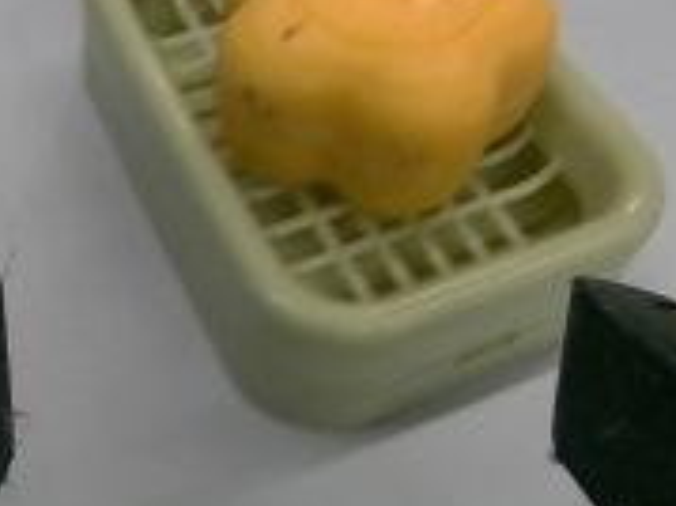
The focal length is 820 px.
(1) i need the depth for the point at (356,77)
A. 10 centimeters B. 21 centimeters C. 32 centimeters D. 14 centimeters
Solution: D
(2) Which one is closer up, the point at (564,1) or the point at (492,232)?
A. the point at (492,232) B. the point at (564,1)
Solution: A
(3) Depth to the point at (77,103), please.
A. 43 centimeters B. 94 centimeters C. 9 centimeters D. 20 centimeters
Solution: D
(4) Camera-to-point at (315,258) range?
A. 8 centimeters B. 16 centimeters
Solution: B
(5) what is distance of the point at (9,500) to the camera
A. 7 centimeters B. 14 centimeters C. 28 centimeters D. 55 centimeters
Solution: B
